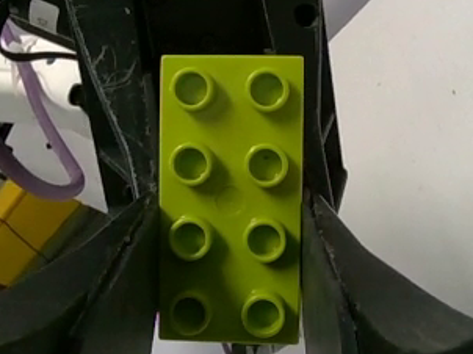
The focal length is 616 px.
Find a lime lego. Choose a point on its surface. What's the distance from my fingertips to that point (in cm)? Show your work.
Where the fingertips would meet: pixel (234, 204), depth ~ 14.9 cm
Lime lego: pixel (229, 190), depth ~ 13.6 cm
Ahead = object depth - fingertip depth = 13.6 - 14.9 = -1.3 cm
Right of the fingertips ~ -0.1 cm
Down from the fingertips ~ -0.5 cm
Distance = sqrt(ahead**2 + right**2 + down**2) = sqrt((-1.3)**2 + (-0.1)**2 + (-0.5)**2) = 1.4 cm
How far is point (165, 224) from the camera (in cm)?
13.6
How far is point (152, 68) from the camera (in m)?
0.205
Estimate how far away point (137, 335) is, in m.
0.106
